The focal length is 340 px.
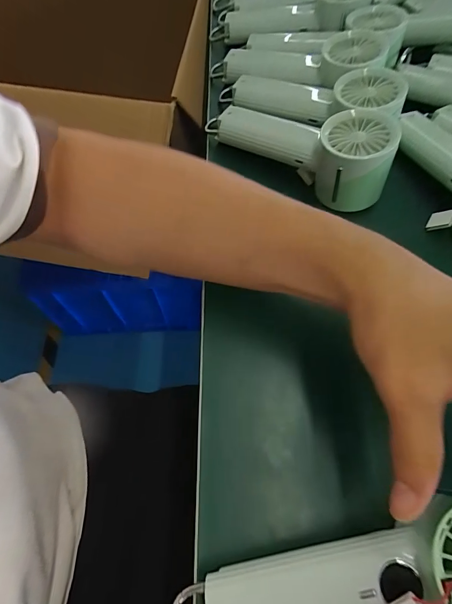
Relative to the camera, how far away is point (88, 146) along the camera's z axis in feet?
0.766

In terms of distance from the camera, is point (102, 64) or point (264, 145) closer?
point (264, 145)

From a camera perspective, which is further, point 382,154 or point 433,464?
point 382,154

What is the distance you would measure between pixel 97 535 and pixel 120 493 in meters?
0.058

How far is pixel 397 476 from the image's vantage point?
0.539ft

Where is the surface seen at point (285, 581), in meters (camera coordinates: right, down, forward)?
(0.031, 0.148, 0.179)

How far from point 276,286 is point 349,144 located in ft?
0.506

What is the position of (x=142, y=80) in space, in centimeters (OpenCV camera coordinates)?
(-22.4, -58.9, 89.9)

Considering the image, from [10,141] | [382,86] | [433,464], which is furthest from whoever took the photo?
[382,86]

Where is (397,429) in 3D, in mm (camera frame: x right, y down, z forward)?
(83, 62, 163)

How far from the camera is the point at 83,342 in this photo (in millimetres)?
1076

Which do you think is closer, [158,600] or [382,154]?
[382,154]

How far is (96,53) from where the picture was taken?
0.906 metres

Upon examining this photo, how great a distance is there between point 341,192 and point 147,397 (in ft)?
1.327

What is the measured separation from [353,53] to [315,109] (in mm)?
60

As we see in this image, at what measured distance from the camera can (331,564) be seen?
0.583ft

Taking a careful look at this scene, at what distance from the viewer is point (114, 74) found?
3.087 ft

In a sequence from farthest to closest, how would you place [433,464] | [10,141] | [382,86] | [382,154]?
1. [382,86]
2. [382,154]
3. [10,141]
4. [433,464]

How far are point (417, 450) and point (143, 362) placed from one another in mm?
997

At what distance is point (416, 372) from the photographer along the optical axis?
15.0 cm

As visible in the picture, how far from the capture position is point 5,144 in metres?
0.203

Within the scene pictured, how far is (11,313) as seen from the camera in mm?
1008

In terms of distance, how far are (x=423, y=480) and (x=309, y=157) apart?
0.257 metres
